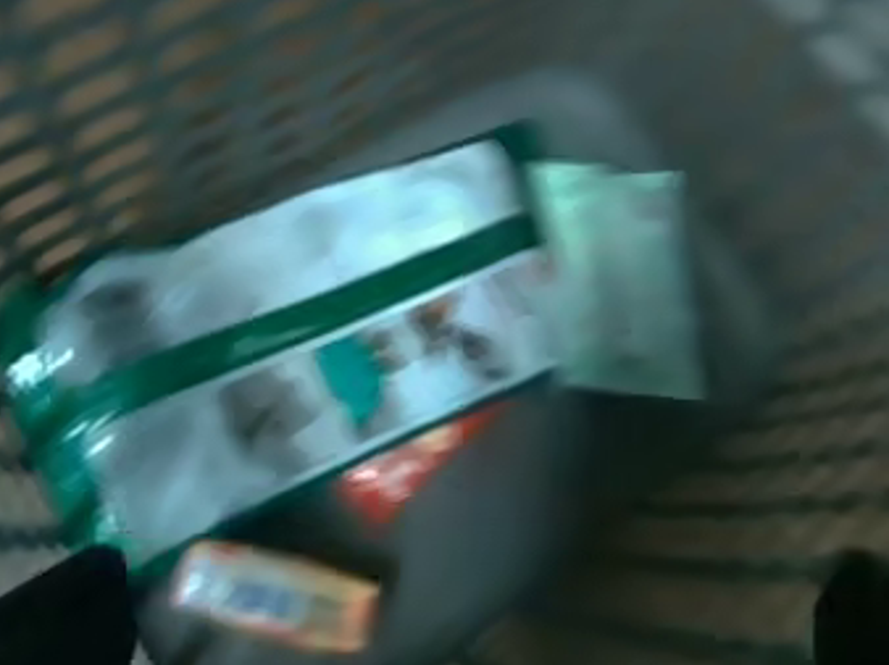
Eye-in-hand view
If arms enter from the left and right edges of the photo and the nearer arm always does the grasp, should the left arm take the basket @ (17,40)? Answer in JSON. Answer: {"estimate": "yes"}
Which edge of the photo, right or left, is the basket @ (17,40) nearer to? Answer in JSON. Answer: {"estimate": "left"}
